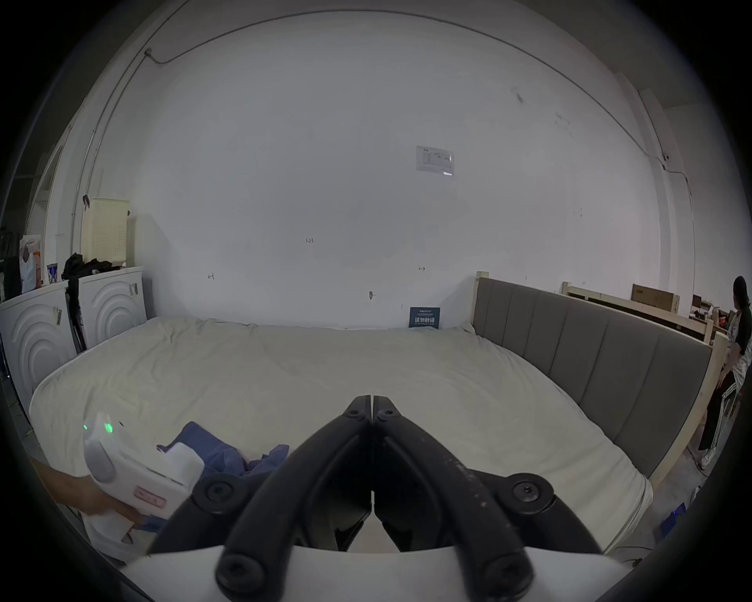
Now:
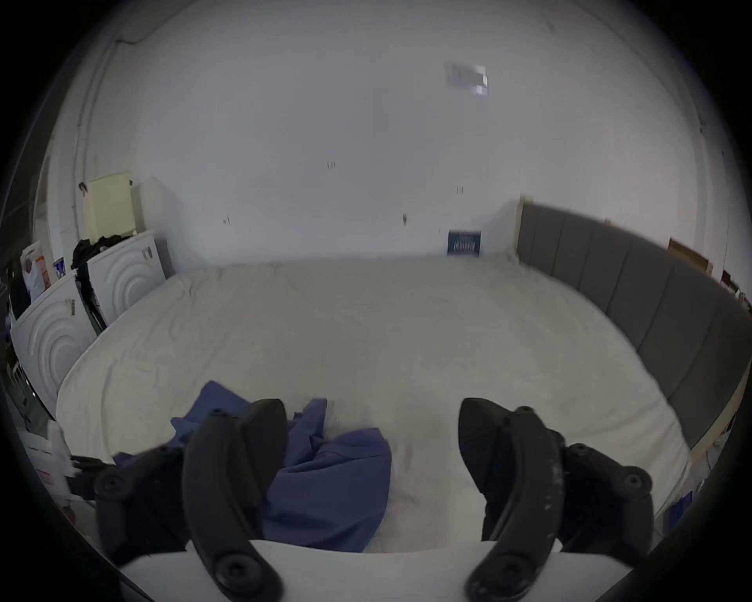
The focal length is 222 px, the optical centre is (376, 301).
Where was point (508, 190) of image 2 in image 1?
[467, 267]
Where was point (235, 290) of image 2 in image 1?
[213, 345]
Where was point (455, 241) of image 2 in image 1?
[416, 315]
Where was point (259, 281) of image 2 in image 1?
[236, 340]
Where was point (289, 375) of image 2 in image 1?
[259, 425]
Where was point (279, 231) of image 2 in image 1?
[258, 295]
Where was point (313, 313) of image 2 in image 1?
[282, 376]
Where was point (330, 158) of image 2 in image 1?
[309, 234]
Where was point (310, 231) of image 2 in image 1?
[285, 299]
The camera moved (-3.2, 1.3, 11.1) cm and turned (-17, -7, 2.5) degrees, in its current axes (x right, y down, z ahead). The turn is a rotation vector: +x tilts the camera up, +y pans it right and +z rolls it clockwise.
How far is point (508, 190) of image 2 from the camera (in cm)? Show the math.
Match in image 1: (467, 267)
Lens distortion: too large to triangulate
Depth by eye: about 92.2 cm
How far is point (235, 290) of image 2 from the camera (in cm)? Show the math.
Match in image 1: (213, 345)
Lens distortion: too large to triangulate
Depth by eye: about 75.5 cm
